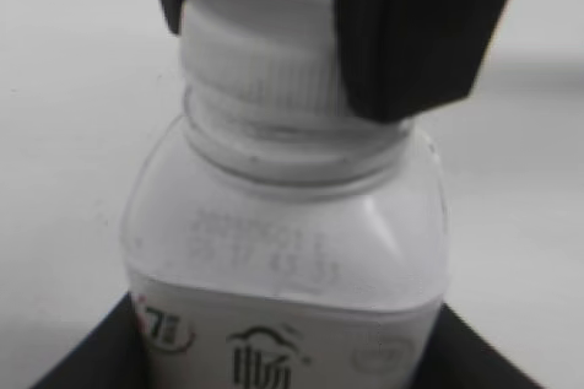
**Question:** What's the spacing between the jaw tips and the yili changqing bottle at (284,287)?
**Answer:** 3.6 centimeters

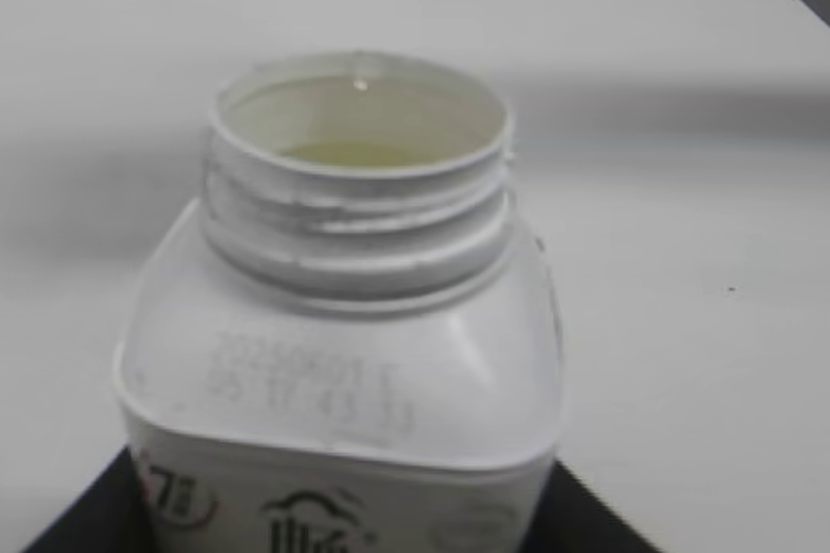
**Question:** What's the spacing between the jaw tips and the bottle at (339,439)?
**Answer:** 3.7 centimeters

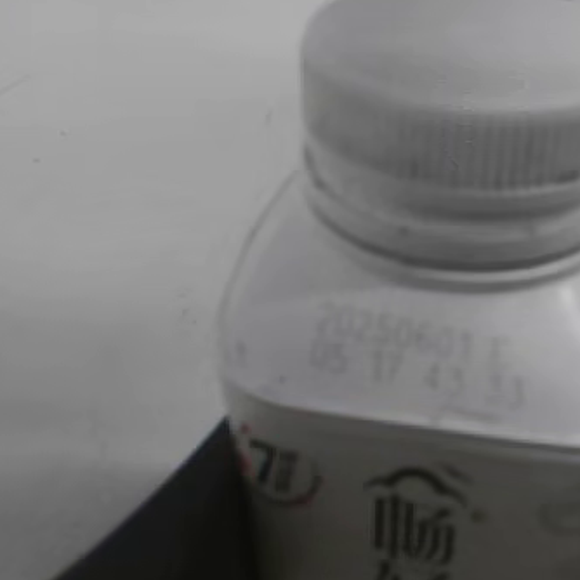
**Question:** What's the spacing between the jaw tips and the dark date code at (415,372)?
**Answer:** 3.8 centimeters

